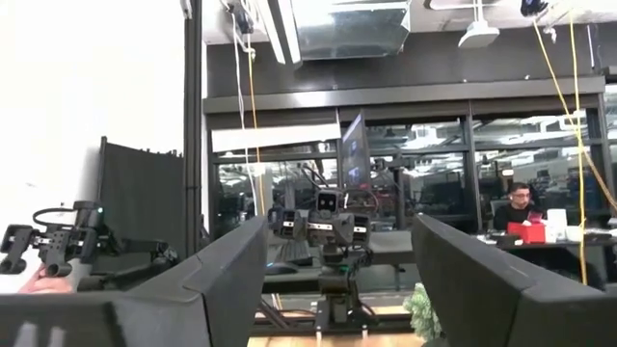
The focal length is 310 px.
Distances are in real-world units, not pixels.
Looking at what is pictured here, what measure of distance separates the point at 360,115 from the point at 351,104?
7.635 ft

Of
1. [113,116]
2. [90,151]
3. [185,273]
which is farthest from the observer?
[113,116]

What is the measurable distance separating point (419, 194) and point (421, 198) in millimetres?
49

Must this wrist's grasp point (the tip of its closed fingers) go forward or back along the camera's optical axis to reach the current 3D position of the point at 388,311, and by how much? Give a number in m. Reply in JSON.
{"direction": "forward", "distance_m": 0.715}

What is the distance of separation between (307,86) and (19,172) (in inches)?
102.73

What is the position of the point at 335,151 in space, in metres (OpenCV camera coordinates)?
(0.227, -0.261, 3.572)

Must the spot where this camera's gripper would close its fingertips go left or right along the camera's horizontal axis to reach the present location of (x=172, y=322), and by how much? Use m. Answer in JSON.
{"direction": "left", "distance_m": 0.032}

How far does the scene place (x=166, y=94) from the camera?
364.6 centimetres

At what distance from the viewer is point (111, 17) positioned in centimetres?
289.4

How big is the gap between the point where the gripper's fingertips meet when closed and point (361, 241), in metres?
0.538

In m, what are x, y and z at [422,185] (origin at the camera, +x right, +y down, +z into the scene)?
(1.245, 0.126, 3.611)

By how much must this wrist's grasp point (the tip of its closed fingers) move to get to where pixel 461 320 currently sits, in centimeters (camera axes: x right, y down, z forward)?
(2.6, 1.8, -3.2)

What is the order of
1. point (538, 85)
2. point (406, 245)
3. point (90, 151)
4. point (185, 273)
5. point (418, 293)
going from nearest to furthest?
point (185, 273)
point (418, 293)
point (406, 245)
point (90, 151)
point (538, 85)

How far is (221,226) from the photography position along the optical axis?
3593 millimetres

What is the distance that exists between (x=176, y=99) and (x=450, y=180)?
3.421 m

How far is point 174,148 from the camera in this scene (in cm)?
367.5

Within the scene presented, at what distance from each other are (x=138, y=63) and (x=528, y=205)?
4.317 m

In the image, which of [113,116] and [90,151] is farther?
[113,116]

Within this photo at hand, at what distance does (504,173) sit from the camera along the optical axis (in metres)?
3.567

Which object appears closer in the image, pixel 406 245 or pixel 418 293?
pixel 418 293

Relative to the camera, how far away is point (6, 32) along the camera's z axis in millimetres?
2014

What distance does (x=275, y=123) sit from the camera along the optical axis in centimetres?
359.9

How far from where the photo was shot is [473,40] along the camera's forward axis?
2.285m

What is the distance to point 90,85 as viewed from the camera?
2654mm

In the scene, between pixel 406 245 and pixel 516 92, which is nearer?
pixel 406 245

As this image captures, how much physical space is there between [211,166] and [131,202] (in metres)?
0.994

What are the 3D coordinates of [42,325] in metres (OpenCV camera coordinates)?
(-0.031, 0.017, 0.035)
